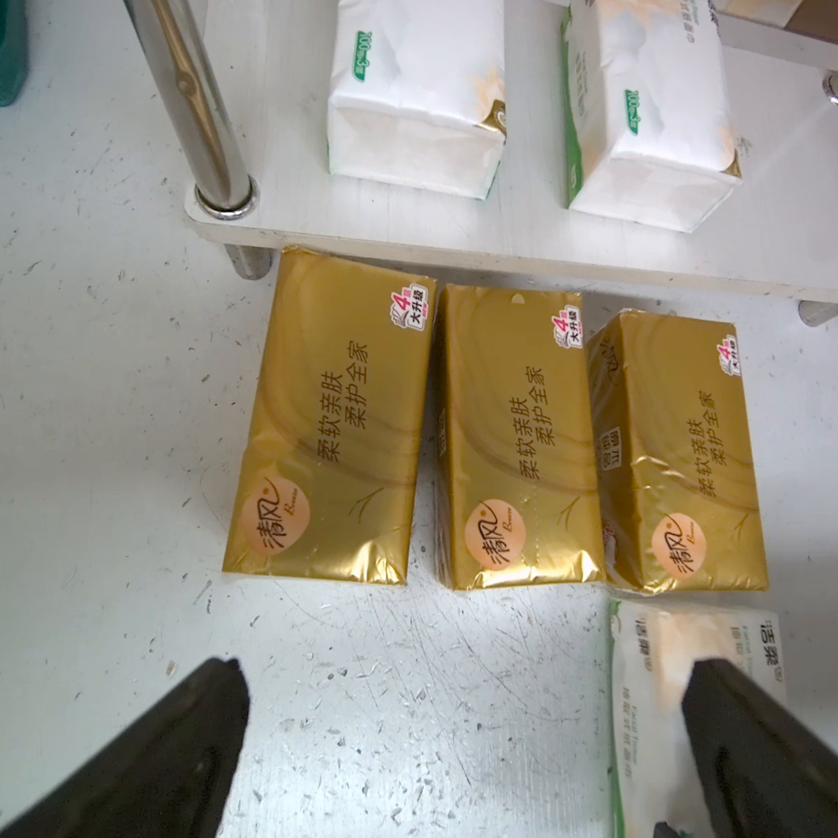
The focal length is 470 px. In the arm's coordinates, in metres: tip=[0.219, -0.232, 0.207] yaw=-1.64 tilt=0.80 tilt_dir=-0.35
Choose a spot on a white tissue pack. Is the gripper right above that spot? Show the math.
White tissue pack: at (416, 114)
Where the gripper would land: (377, 605)
Error right in the picture ≈ -0.002 m
Error up in the picture ≈ 0.217 m
Picture right, in the arm's axes = (cos(yaw), sin(yaw)) = (cos(-1.64), sin(-1.64)) = (-0.069, -0.998)
Picture up, in the arm's axes = (-sin(yaw), cos(yaw)) = (0.998, -0.069)
Move = error right × picture right + error up × picture up = -0.002 × (-0.069, -0.998) + 0.217 × (0.998, -0.069) = (0.217, -0.013) m
New position = tip + move = (0.219, -0.232) + (0.217, -0.013) = (0.436, -0.245) m
Distance to move = √(0.217² + (-0.013)²) = 0.217 m
Lined up (within 0.02 m)? 0.217 ≥ 0.02, so no
